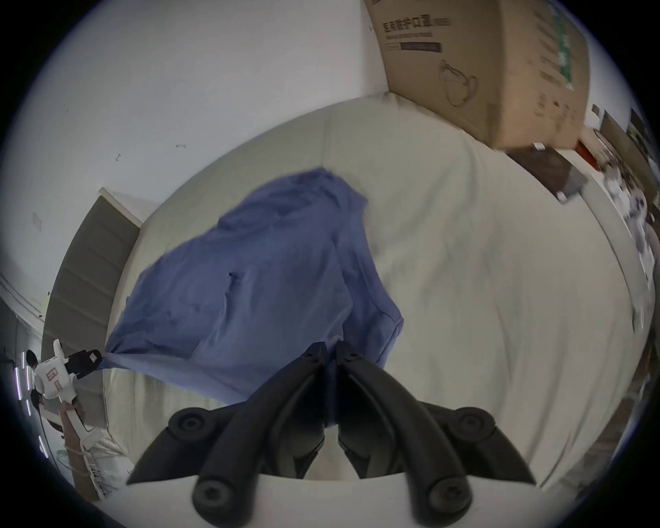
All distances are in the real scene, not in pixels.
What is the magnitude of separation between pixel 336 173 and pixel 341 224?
0.15 metres

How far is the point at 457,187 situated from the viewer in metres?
0.26

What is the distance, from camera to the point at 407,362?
0.571 ft

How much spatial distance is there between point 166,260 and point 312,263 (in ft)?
1.42

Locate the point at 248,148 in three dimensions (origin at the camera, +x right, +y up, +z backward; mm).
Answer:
(-313, 446, -627)

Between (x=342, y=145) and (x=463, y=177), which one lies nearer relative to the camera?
(x=463, y=177)

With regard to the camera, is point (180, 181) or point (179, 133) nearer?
point (179, 133)

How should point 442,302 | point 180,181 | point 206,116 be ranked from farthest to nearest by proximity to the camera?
point 180,181
point 206,116
point 442,302

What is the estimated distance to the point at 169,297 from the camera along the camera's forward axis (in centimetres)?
32.0

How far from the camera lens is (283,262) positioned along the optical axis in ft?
0.88

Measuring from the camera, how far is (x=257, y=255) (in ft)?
0.97

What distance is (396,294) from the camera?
0.700 feet

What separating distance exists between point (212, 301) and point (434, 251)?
1.101 feet

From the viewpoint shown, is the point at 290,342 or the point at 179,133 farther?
the point at 179,133

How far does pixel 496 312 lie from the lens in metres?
0.16

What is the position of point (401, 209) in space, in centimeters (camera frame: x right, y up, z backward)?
(10.5, 8.1, -26.8)

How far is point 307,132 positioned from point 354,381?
2.136 ft

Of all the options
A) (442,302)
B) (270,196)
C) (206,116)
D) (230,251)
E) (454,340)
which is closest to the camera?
(454,340)

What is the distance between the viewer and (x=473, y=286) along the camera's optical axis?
18.6 cm

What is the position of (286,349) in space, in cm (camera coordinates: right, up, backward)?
(-5.0, -9.7, -20.5)

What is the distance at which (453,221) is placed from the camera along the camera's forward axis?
0.762 feet

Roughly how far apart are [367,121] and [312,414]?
2.026 feet

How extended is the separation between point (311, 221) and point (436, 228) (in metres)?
0.18
